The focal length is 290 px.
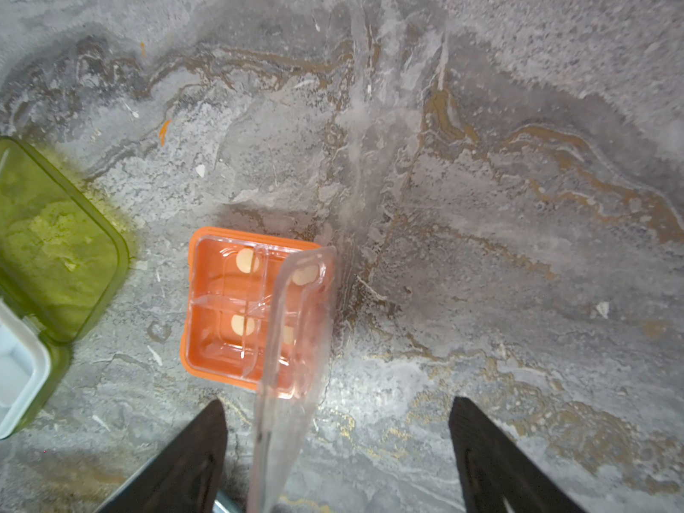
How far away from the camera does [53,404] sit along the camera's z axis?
0.17 metres

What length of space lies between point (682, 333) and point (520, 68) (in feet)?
0.42

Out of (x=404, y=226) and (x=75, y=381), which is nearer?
(x=404, y=226)

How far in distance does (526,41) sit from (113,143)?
210 millimetres

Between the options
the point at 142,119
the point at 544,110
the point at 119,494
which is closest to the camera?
the point at 119,494

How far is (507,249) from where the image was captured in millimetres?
131

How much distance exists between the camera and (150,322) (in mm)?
161

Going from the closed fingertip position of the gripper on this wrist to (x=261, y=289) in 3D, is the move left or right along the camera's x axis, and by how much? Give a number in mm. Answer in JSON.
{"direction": "left", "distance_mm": 40}

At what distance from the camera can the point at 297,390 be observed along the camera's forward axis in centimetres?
14.7

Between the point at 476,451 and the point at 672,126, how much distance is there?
0.15 metres

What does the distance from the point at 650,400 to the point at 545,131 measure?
120 millimetres

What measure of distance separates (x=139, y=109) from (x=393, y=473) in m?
0.22

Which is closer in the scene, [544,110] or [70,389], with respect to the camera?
[544,110]

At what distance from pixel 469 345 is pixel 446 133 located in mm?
93

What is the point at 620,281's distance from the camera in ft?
0.41

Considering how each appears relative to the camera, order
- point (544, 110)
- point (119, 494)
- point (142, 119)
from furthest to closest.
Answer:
point (142, 119), point (544, 110), point (119, 494)

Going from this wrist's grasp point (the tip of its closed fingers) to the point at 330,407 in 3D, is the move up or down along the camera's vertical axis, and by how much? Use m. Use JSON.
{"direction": "down", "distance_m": 0.023}

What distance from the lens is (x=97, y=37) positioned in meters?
0.15

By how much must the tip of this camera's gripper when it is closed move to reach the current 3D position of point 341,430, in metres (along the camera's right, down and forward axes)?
(-0.001, 0.034, 0.053)

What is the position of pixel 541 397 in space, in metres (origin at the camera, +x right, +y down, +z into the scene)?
(0.093, 0.061, 0.134)

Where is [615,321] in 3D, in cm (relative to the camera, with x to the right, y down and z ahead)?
(12.1, 2.7, 12.7)

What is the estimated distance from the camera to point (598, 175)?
0.12 metres

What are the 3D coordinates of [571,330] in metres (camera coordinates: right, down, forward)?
(0.104, 0.031, 0.130)

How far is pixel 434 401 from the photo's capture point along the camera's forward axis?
0.463ft

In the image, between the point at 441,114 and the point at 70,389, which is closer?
the point at 441,114

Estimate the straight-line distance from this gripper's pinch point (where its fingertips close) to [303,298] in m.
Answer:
0.05

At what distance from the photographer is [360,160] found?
0.14 metres
